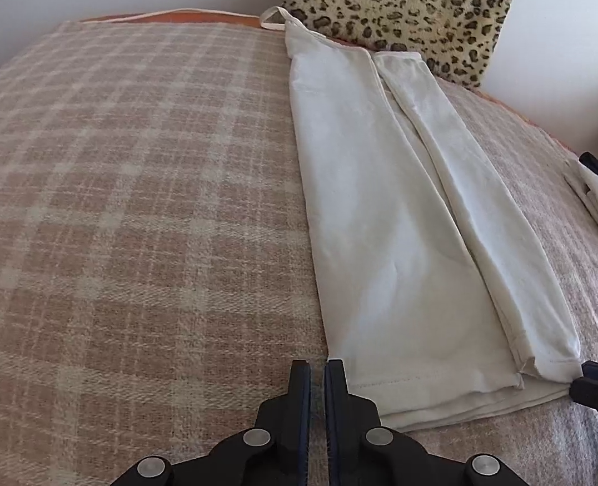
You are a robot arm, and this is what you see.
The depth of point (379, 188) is 213 millimetres.
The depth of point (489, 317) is 165 millimetres.
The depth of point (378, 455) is 67 millimetres.
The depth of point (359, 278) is 161 millimetres.
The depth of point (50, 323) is 111 millimetres.
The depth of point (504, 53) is 542 millimetres.
